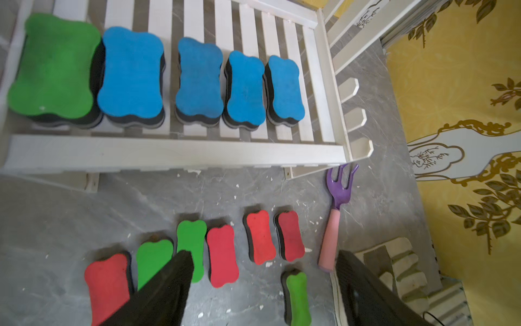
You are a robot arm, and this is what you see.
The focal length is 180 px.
- fingertip offset to the green eraser at column 53, row 68 (cm; positive means right and up and forward): (-13.4, 8.4, 6.7)
